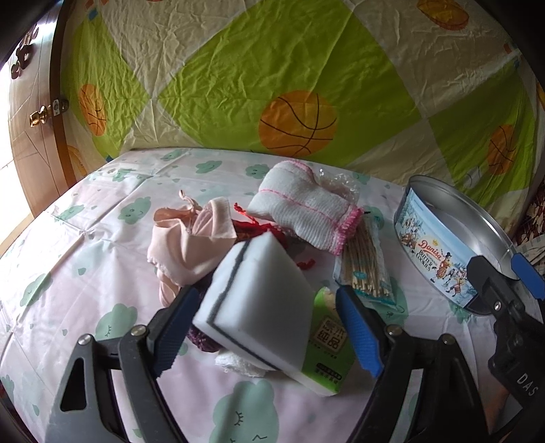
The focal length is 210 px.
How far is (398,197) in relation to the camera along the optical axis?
13.88 inches

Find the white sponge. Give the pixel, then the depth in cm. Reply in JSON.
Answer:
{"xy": [255, 300], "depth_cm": 7.9}

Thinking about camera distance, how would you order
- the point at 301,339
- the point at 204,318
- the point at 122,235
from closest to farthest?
the point at 204,318
the point at 301,339
the point at 122,235

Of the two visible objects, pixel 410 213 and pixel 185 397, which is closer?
pixel 185 397

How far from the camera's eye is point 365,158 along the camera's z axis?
384 mm

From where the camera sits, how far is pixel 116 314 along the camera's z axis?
0.135 m

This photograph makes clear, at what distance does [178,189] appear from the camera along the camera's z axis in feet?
0.984

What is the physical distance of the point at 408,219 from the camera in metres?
0.230

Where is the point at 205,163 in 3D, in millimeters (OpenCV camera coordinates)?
(-120, -137, 385)

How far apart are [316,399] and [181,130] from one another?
1.629 ft

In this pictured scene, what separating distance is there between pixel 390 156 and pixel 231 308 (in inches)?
17.57

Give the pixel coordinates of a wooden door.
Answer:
(34,136)

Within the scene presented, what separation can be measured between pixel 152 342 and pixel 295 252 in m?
0.171

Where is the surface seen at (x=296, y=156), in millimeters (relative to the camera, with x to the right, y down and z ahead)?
(64, -160, 415)

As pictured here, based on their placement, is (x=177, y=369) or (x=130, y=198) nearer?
(x=177, y=369)

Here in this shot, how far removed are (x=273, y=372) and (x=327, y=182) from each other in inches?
8.07

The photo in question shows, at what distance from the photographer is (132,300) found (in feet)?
0.492

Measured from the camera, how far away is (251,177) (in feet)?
1.133

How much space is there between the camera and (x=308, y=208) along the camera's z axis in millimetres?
183
